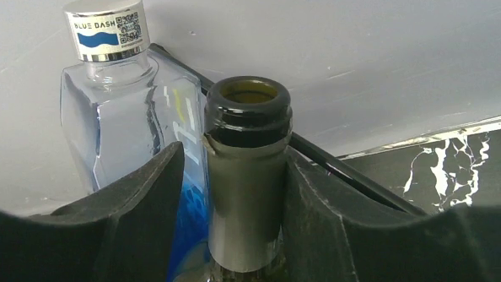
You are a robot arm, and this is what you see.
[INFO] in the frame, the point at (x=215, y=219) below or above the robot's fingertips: below
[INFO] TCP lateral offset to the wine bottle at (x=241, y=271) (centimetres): 0.5 to the right
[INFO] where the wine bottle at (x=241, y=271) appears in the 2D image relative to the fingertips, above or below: below
